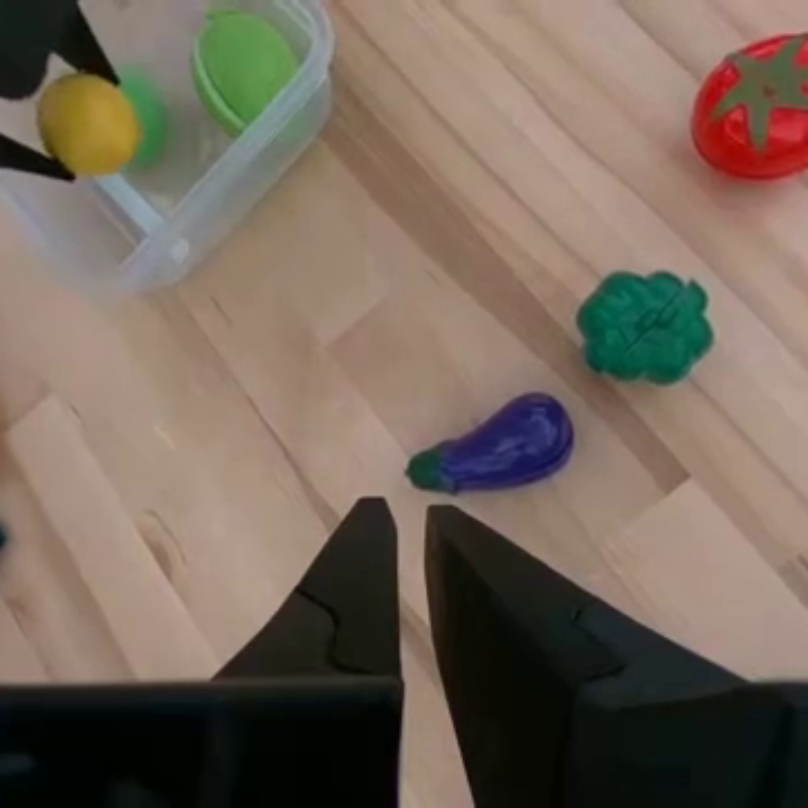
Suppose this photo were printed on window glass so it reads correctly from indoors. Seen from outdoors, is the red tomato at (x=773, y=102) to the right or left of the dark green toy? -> Left.
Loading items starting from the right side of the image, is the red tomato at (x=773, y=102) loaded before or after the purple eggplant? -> Before.
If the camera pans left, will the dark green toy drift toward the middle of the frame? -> No.
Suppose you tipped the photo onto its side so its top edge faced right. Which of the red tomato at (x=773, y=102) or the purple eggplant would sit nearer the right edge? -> The red tomato.
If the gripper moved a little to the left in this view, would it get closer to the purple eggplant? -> No.
